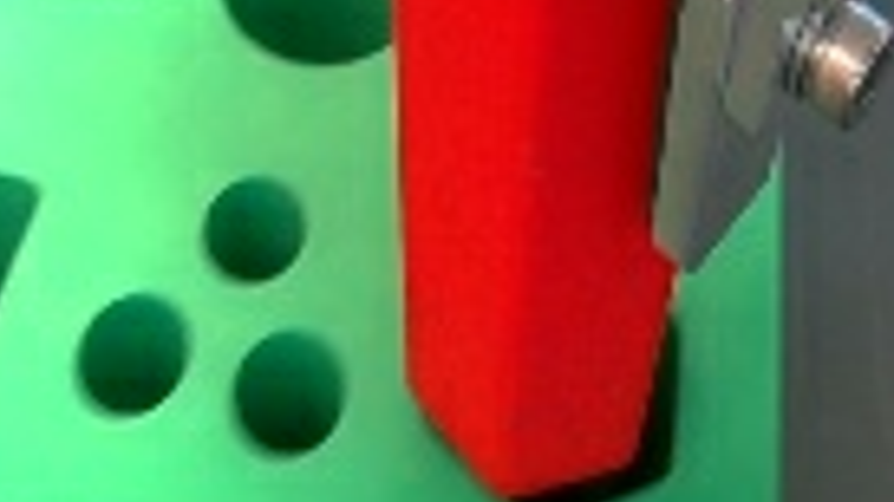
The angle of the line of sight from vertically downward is 39 deg.
